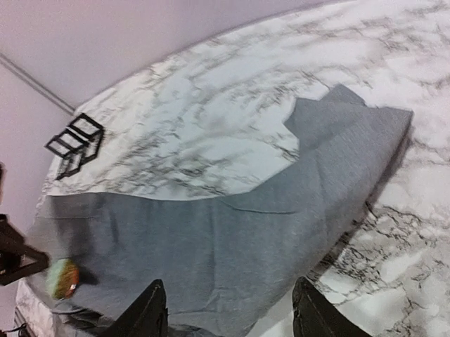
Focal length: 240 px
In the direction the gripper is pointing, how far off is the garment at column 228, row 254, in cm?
approx. 10.0 centimeters
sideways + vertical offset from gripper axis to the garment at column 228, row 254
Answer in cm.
0.2 centimeters right and 7.9 centimeters down
